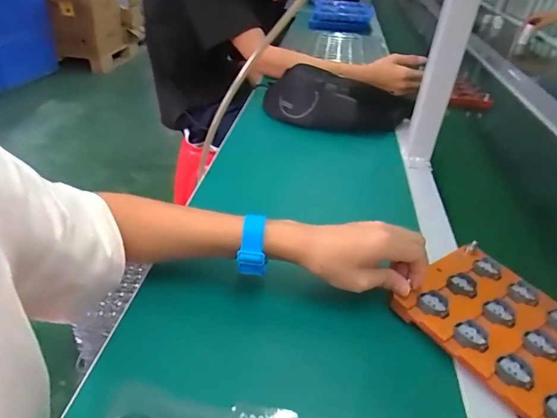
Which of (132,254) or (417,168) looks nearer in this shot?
(132,254)

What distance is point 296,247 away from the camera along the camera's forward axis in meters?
0.368

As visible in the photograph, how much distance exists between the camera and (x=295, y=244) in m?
0.368

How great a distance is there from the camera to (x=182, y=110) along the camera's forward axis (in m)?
1.079

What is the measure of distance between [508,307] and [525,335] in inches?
1.22

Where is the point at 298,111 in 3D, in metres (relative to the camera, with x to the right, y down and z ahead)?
(0.039, -0.186, 0.771)

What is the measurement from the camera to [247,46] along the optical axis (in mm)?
965

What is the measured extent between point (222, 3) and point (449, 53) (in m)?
0.654

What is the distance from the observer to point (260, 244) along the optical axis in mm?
367

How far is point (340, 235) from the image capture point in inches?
14.72

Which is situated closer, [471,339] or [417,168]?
[471,339]

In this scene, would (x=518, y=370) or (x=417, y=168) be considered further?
(x=417, y=168)

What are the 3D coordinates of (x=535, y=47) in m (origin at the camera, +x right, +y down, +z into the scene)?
(1.169, -0.735, 1.828)

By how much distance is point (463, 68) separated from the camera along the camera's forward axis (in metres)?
1.022

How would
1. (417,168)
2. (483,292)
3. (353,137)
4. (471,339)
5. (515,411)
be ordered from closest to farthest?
(515,411) → (471,339) → (483,292) → (417,168) → (353,137)

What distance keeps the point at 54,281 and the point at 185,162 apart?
0.966 metres

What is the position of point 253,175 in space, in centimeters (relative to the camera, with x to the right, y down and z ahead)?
(-5.7, -7.8, 93.1)

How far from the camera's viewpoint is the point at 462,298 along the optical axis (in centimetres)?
39.6

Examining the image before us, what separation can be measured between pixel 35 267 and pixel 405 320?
0.305 metres

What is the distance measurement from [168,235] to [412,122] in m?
0.572

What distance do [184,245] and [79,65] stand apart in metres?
2.650

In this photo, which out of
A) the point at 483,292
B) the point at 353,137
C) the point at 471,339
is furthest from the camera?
the point at 353,137

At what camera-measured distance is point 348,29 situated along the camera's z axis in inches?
59.64
